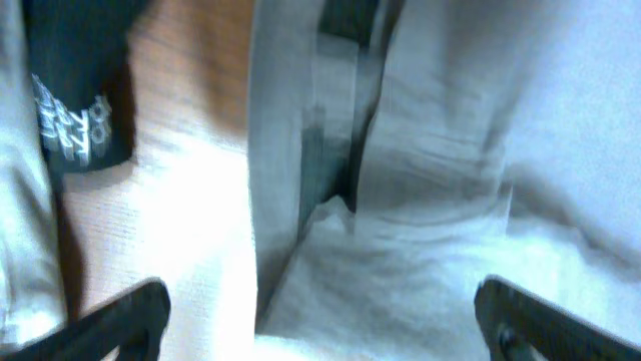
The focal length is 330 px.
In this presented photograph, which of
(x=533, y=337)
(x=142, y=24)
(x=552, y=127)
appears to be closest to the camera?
(x=533, y=337)

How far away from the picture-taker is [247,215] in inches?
6.58

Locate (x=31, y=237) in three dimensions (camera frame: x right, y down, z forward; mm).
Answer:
(-121, 23, 133)

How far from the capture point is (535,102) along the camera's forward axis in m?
0.165

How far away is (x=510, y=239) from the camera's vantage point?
0.650 feet

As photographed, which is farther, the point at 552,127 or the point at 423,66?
the point at 552,127

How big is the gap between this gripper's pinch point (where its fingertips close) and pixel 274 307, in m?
0.110

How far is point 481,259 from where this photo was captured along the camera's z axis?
0.655 feet

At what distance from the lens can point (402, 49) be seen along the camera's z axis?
0.477 ft

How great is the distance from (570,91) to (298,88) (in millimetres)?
138

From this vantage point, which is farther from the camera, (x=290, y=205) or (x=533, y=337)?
(x=290, y=205)

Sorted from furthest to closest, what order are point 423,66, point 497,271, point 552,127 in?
1. point 497,271
2. point 552,127
3. point 423,66

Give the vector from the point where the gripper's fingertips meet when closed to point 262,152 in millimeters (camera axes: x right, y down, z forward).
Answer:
(-28, -47, 60)

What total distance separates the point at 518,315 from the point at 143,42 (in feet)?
0.511

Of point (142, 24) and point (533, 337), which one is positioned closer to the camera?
point (533, 337)

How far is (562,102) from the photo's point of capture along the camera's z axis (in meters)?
0.167

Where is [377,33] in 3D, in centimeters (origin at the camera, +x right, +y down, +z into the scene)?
(2.3, -6.4, 14.2)

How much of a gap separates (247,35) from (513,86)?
0.129 m

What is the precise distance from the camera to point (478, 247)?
0.643 feet

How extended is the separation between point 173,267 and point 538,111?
0.684 ft

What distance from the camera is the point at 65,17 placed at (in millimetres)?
106

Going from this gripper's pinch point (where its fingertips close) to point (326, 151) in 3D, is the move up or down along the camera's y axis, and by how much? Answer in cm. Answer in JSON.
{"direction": "up", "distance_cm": 4.8}

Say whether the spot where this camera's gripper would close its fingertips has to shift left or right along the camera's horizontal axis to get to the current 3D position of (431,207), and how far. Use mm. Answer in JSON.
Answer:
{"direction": "right", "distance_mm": 61}

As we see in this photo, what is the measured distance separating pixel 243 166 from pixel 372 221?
7.5 cm

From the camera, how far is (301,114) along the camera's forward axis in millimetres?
151

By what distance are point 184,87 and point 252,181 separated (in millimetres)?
52

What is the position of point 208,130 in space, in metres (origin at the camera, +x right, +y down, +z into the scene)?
(-0.052, -0.023, 0.147)
